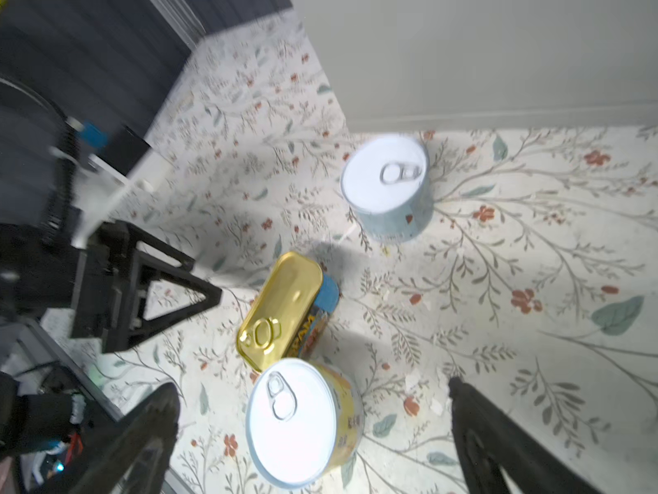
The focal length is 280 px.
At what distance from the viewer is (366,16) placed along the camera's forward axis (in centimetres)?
22.1

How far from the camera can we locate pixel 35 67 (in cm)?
48.4

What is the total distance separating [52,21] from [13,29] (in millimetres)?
66

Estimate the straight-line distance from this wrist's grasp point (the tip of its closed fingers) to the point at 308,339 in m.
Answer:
0.16

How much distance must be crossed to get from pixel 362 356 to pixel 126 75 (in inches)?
30.16

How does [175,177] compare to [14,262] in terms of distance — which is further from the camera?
[175,177]

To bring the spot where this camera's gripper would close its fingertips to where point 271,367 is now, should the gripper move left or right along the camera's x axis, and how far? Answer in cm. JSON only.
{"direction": "left", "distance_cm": 4.0}

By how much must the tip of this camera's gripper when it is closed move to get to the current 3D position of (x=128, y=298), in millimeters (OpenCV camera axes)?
(-133, -15, 90)

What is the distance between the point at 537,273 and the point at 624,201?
0.08 m

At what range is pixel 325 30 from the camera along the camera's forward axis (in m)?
0.24

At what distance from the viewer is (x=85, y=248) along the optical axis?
17.9 cm

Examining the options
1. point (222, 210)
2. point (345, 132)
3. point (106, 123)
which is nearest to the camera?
point (345, 132)

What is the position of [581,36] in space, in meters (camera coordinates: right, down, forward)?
(0.168, -0.131, 0.190)

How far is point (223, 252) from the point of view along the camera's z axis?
1.227ft

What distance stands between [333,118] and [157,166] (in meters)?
0.24

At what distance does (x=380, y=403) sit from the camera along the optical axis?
0.23 meters

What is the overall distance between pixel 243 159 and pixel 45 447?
0.43 metres

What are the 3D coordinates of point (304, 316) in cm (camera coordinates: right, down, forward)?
(-2.2, 5.5, 23.8)

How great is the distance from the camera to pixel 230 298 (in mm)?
340

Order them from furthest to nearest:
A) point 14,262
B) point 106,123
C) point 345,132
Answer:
point 106,123
point 345,132
point 14,262

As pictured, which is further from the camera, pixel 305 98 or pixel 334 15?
pixel 305 98

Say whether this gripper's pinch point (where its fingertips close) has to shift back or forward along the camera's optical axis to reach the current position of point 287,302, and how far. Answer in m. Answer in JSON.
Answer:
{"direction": "forward", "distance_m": 0.152}

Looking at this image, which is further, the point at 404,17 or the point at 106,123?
the point at 106,123

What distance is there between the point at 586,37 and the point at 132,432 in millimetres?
307

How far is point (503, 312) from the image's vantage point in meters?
0.22

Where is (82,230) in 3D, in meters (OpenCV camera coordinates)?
(-0.191, -0.012, 0.206)

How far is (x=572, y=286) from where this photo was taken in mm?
210
